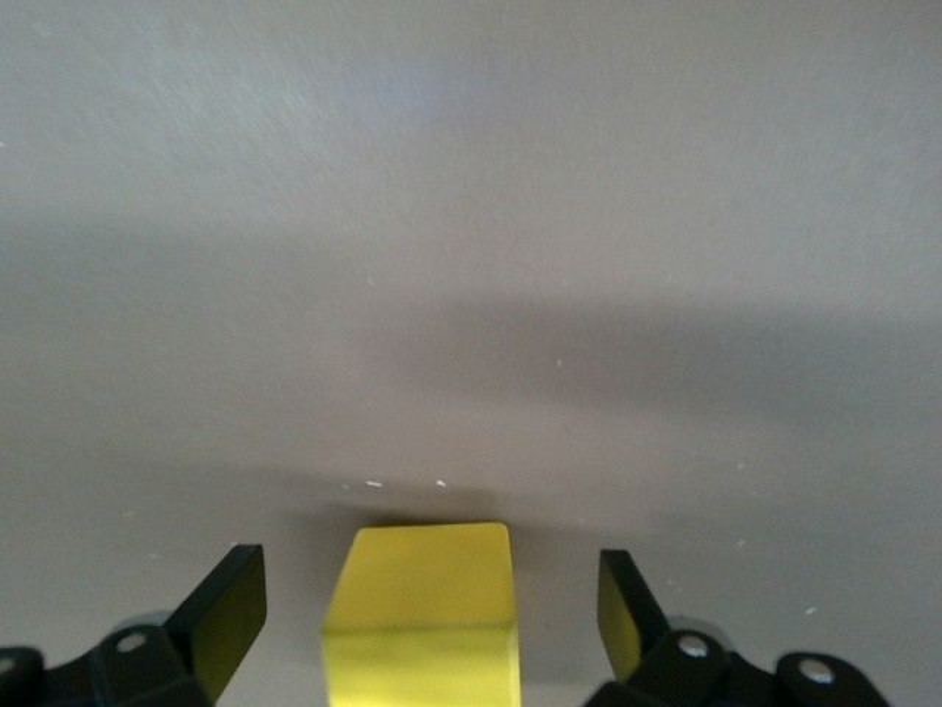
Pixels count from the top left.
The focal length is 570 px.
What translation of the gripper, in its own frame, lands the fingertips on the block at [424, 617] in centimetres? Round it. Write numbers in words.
left zero centimetres; down zero centimetres; back two centimetres
